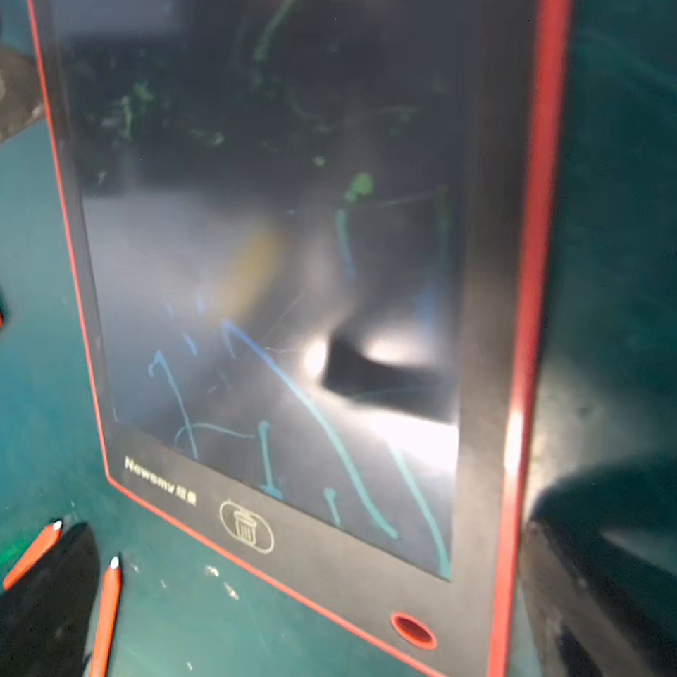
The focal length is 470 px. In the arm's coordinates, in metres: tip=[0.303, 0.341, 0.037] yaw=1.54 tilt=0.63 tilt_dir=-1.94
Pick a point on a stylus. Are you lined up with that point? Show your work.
Stylus: pixel (111, 601)
Going straight down, the gripper lands at: (375, 494)
Offset right in the picture ≈ -0.126 m
Offset up in the picture ≈ -0.109 m
Picture right, in the arm's axes = (cos(yaw), sin(yaw)) = (cos(1.54), sin(1.54)) = (0.031, 1.000)
Picture up, in the arm's axes = (-sin(yaw), cos(yaw)) = (-1.000, 0.031)
Move = offset right × picture right + offset up × picture up = -0.126 × (0.031, 1.000) + (-0.109) × (-1.000, 0.031) = (0.105, -0.129) m
New position = tip + move = (0.303, 0.341) + (0.105, -0.129) = (0.408, 0.212) m
Length of the move = √(0.105² + (-0.129)²) = 0.166 m
Lined up (within 0.02 m)? 0.166 ≥ 0.02, so no
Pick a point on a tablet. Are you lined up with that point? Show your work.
Tablet: pixel (304, 55)
Going straight down, the gripper lands at: (375, 494)
Offset right in the picture ≈ -0.018 m
Offset up in the picture ≈ 0.091 m
Picture right, in the arm's axes = (cos(yaw), sin(yaw)) = (cos(1.54), sin(1.54)) = (0.031, 1.000)
Picture up, in the arm's axes = (-sin(yaw), cos(yaw)) = (-1.000, 0.031)
Move = offset right × picture right + offset up × picture up = -0.018 × (0.031, 1.000) + 0.091 × (-1.000, 0.031) = (-0.092, -0.015) m
New position = tip + move = (0.303, 0.341) + (-0.092, -0.015) = (0.211, 0.326) m
Length of the move = √((-0.092)² + (-0.015)²) = 0.093 m
Lined up (within 0.02 m)? 0.093 ≥ 0.02, so no
